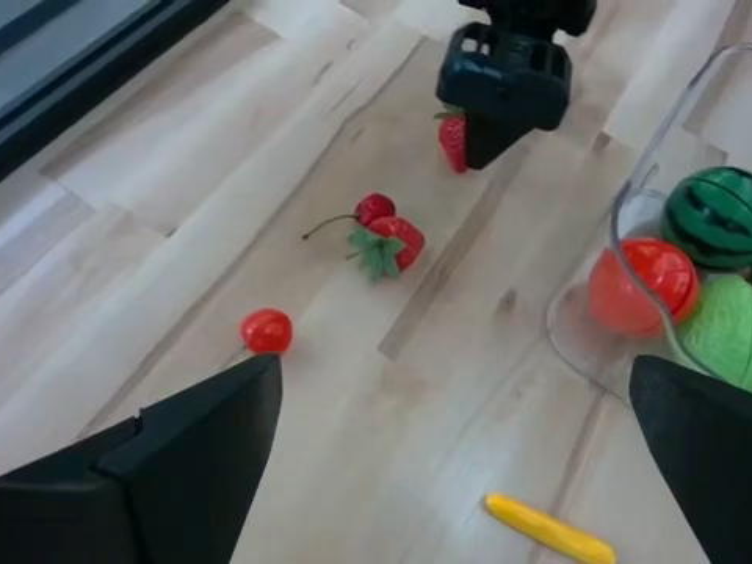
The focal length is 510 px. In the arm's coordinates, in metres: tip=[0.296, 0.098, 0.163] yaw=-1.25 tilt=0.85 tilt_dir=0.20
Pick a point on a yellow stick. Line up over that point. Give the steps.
Yellow stick: pixel (536, 524)
Going straight down, the gripper lands at: (389, 476)
Offset right in the picture ≈ 0.070 m
Offset up in the picture ≈ -0.021 m
Picture right, in the arm's axes = (cos(yaw), sin(yaw)) = (cos(-1.25), sin(-1.25)) = (0.315, -0.949)
Picture up, in the arm's axes = (-sin(yaw), cos(yaw)) = (0.949, 0.315)
Move = offset right × picture right + offset up × picture up = 0.070 × (0.315, -0.949) + (-0.021) × (0.949, 0.315) = (0.002, -0.073) m
Goal = tip + move = (0.296, 0.098) + (0.002, -0.073) = (0.298, 0.025) m
Distance to move = √(0.002² + (-0.073)²) = 0.073 m
Lined up to begin with (within 0.02 m)? 0.073 ≥ 0.02, so no
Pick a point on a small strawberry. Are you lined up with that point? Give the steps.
Small strawberry: pixel (389, 243)
Going straight down, the gripper lands at: (389, 476)
Offset right in the picture ≈ -0.006 m
Offset up in the picture ≈ 0.111 m
Picture right, in the arm's axes = (cos(yaw), sin(yaw)) = (cos(-1.25), sin(-1.25)) = (0.315, -0.949)
Picture up, in the arm's axes = (-sin(yaw), cos(yaw)) = (0.949, 0.315)
Move = offset right × picture right + offset up × picture up = -0.006 × (0.315, -0.949) + 0.111 × (0.949, 0.315) = (0.103, 0.041) m
Goal = tip + move = (0.296, 0.098) + (0.103, 0.041) = (0.399, 0.139) m
Distance to move = √(0.103² + 0.041²) = 0.111 m
Lined up (within 0.02 m)? 0.111 ≥ 0.02, so no
